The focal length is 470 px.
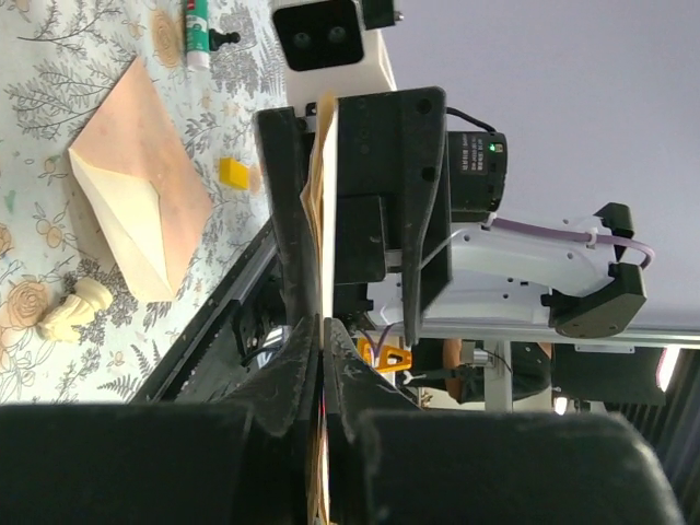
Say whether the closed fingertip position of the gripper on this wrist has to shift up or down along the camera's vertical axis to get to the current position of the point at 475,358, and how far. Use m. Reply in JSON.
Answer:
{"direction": "down", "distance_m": 0.218}

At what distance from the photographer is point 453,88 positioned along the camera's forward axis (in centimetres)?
75.7

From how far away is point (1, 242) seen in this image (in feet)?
0.776

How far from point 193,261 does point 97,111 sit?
0.168 m

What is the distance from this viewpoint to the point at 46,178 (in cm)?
26.6

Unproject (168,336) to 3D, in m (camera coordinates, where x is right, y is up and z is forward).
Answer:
(-0.156, -0.063, 0.396)

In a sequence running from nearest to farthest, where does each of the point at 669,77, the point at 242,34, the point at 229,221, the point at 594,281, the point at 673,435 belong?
the point at 594,281 < the point at 229,221 < the point at 242,34 < the point at 669,77 < the point at 673,435

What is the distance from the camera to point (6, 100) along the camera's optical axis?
239 mm

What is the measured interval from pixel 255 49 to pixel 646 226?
2.284 ft

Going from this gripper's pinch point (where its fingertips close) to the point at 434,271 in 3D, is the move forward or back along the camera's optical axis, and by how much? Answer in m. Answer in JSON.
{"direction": "forward", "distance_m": 0.104}

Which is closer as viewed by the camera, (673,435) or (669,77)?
(669,77)

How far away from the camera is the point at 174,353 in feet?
1.334

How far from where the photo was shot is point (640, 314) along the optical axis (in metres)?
0.899

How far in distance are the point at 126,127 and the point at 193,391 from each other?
243 millimetres

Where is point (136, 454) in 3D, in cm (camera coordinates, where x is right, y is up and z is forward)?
(-1.5, -1.3, 3.1)

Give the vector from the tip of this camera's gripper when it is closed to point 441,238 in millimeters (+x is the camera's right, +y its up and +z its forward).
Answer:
(57, 33, 102)

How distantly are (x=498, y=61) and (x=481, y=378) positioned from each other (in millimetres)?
811

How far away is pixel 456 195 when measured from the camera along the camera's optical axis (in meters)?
0.323

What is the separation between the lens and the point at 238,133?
543 mm

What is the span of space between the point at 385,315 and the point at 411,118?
1.107 ft

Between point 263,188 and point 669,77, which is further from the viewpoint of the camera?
point 669,77

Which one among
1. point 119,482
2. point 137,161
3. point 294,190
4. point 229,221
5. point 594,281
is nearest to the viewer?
point 119,482

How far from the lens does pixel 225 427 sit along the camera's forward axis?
33 mm

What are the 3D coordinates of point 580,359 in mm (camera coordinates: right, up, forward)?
(506, -214, 1055)

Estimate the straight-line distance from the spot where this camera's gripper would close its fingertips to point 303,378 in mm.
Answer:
57

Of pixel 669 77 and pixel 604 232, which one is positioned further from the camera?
pixel 669 77

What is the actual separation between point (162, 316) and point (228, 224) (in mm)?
158
